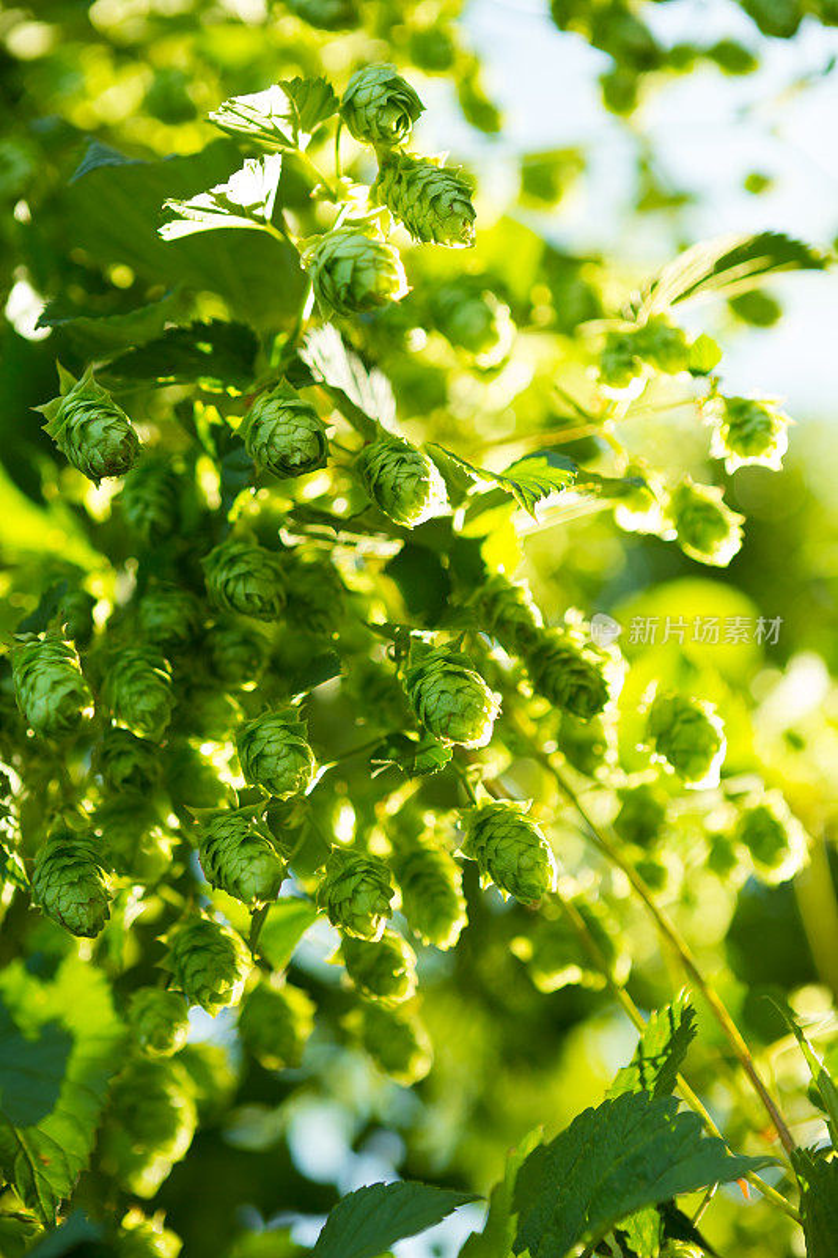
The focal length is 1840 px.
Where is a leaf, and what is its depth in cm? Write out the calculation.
Position in the image: (727, 268)
Endpoints: (634, 304), (810, 246)
Apparent size = √((810 − 634)² + (304 − 246)²) = 185 px
Actual size ≈ 5.7 cm
Depth = focal length × actual size / apparent size = 1840 × 5.7 / 185 = 56.7 cm
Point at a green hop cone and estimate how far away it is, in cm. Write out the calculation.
Position in the image: (147, 1123)
Endpoints: (132, 1191), (162, 1057)
Apparent size = √((162 − 132)² + (1191 − 1057)²) = 137 px
Actual size ≈ 4.1 cm
Depth = focal length × actual size / apparent size = 1840 × 4.1 / 137 = 55.1 cm
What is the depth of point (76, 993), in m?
0.524
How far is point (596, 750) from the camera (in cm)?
55.6
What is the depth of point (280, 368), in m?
0.502
